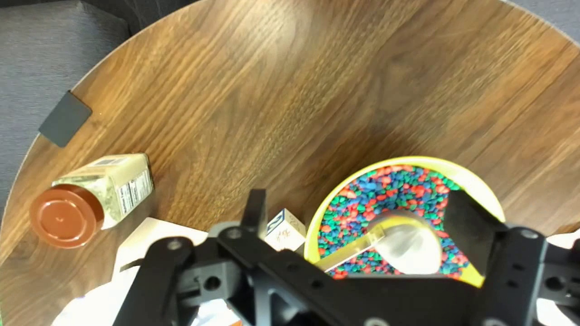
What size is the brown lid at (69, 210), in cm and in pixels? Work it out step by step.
Physical size ≈ 4.5 cm
Opposite edges: (42, 238), (89, 191)
Size in the image = √((89 - 42)² + (238 - 191)²) = 66 px
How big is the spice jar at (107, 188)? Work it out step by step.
Physical size ≈ 10.7 cm
Opposite edges: (36, 232), (147, 164)
Size in the image = √((147 - 36)² + (232 - 164)²) = 130 px
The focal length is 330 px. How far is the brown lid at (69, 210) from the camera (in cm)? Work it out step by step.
Distance = focal length × physical size / size in the image = 330 × 4.5 / 66 = 22.5 cm
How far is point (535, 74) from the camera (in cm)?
31.2
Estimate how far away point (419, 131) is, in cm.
32.5
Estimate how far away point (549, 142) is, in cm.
33.1
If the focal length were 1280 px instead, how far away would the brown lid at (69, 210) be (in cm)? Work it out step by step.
Distance = focal length × physical size / size in the image = 1280 × 4.5 / 66 = 87.3 cm
